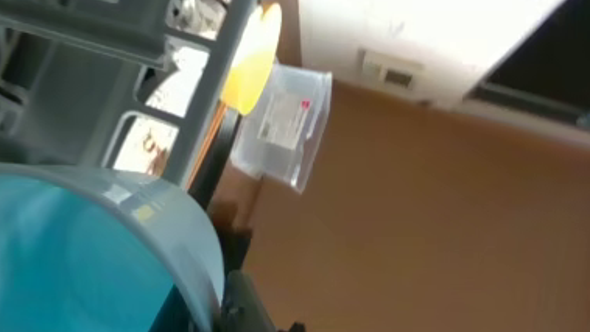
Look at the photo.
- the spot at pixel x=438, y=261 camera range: 1.200 metres
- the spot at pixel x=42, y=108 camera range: 0.238 metres
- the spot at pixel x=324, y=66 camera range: 1.212 metres
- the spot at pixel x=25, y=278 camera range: 0.131 metres
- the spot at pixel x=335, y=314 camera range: 1.186 metres
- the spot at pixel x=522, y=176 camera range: 1.224 metres
